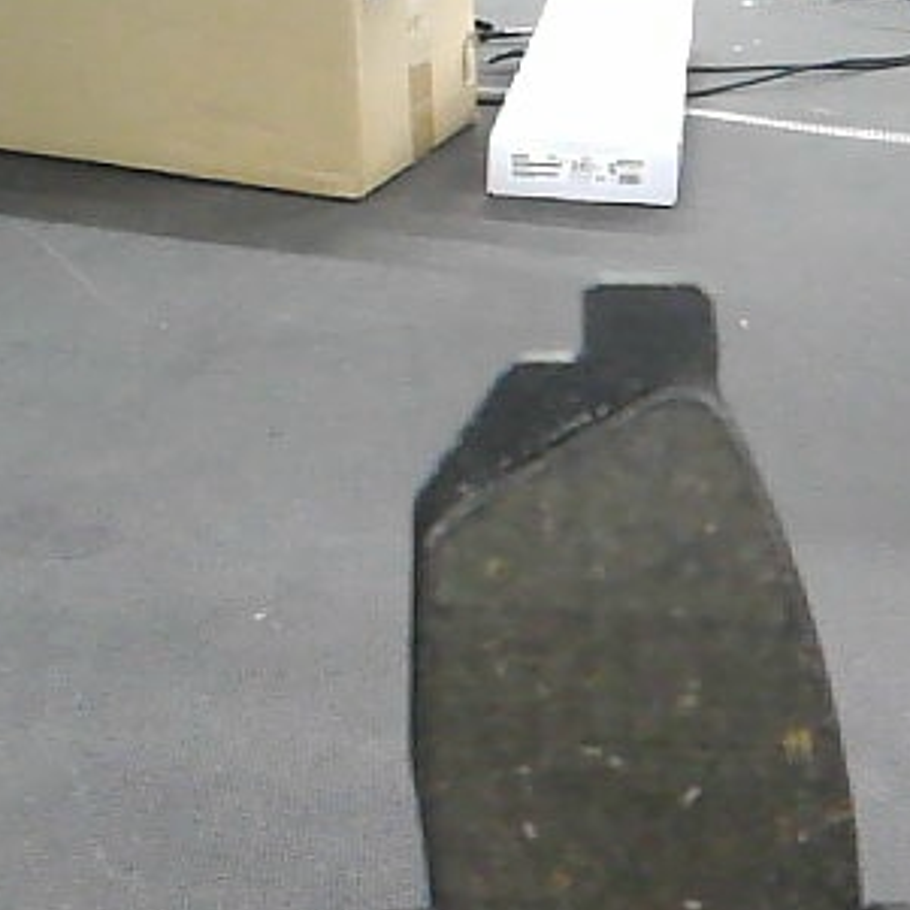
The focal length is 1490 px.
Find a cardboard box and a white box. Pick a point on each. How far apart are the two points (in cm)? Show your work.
Cardboard box: pixel (312, 80), depth ≈ 101.6 cm
White box: pixel (588, 125), depth ≈ 109.2 cm
Offset across the image ≈ 18.3 cm
Depth offset = 109.2 - 101.6 = 7.6 cm
Straight-line distance = sqrt(offset across the image^2 + depth offset^2) = sqrt(18.3^2 + 7.6^2) = 19.8 cm
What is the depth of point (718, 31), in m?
1.57
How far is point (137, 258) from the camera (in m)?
0.94
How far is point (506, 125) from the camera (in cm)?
108.5
